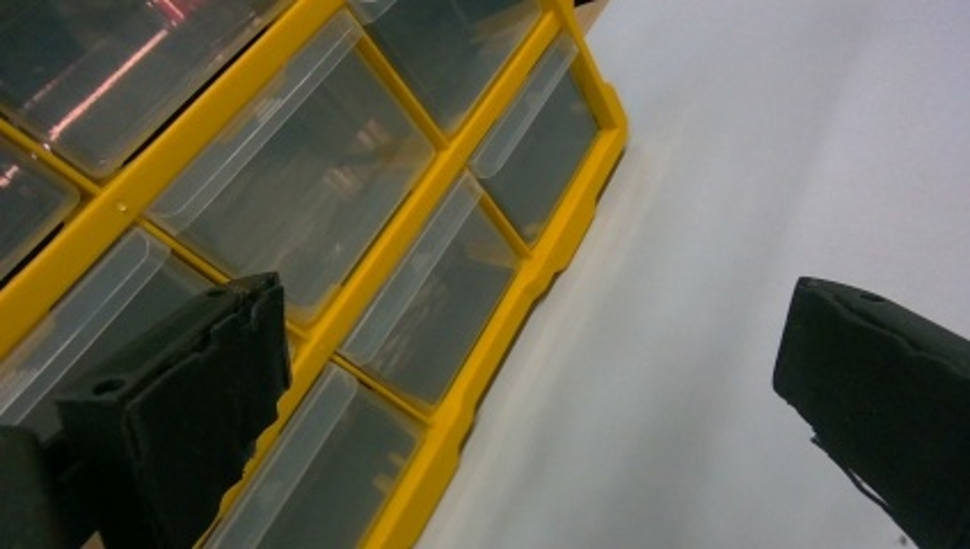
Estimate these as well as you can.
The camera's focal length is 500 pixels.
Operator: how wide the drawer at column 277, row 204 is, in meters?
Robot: approx. 0.078 meters
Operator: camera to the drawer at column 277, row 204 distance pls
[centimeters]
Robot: approx. 20.8 centimeters
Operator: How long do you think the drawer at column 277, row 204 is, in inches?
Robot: approx. 4.4 inches
